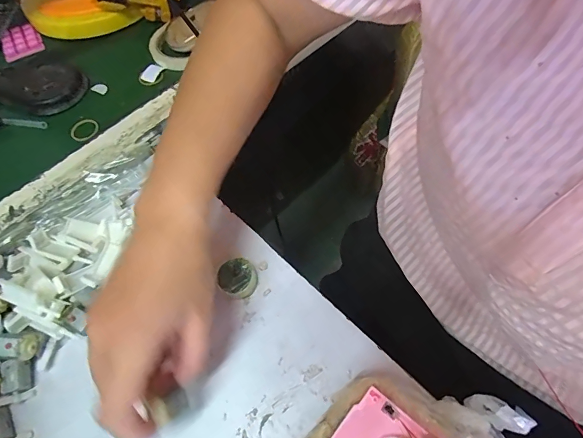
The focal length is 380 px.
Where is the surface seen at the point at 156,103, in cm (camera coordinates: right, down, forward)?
(-15.4, -13.1, 43.7)

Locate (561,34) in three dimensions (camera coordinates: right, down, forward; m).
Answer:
(0.116, -0.079, 0.165)

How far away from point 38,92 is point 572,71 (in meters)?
0.516

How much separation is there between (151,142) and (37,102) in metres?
0.157

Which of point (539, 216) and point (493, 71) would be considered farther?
point (539, 216)

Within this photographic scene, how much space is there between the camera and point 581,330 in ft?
0.747

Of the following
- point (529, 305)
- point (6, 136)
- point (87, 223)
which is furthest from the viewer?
point (6, 136)

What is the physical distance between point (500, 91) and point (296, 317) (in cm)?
22.2

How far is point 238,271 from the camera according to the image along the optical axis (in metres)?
0.333

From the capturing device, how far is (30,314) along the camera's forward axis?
31.2 centimetres

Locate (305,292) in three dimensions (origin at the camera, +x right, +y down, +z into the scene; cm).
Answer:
(1.2, 6.5, 33.5)

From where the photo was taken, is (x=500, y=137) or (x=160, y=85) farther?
(x=160, y=85)

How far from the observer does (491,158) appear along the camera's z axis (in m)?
0.217

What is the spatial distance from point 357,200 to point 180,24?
30.68 inches

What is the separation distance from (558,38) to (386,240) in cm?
21.7

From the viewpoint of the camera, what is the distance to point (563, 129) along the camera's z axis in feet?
0.630

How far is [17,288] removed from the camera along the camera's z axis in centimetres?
31.1

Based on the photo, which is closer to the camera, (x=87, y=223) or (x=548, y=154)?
(x=548, y=154)

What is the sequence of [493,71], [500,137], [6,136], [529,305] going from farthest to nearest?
[6,136] → [529,305] → [500,137] → [493,71]

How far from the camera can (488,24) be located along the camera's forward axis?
0.589 feet

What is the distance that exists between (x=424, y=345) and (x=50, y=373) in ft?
1.169

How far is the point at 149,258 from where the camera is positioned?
9.46 inches

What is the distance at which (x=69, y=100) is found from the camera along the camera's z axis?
45.8 cm
